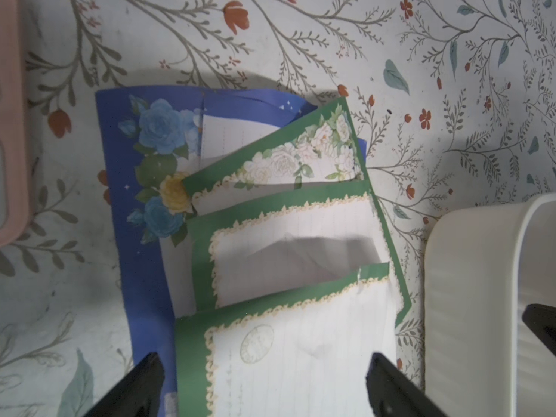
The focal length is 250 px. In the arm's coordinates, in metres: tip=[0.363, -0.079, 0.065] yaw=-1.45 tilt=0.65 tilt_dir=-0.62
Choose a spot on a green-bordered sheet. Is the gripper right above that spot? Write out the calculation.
Green-bordered sheet: pixel (307, 153)
Spot straight below the gripper: (238, 337)
Offset right in the image ≈ 0.044 m
Offset up in the image ≈ 0.086 m
Image right, in the arm's axes = (cos(yaw), sin(yaw)) = (cos(-1.45), sin(-1.45)) = (0.121, -0.993)
Image up, in the arm's axes = (-sin(yaw), cos(yaw)) = (0.993, 0.121)
Move = offset right × image right + offset up × image up = 0.044 × (0.121, -0.993) + 0.086 × (0.993, 0.121) = (0.091, -0.033) m
New position = tip + move = (0.363, -0.079) + (0.091, -0.033) = (0.454, -0.112) m
Distance to move = √(0.091² + (-0.033)²) = 0.097 m
Lined up (within 0.02 m)? 0.097 ≥ 0.02, so no
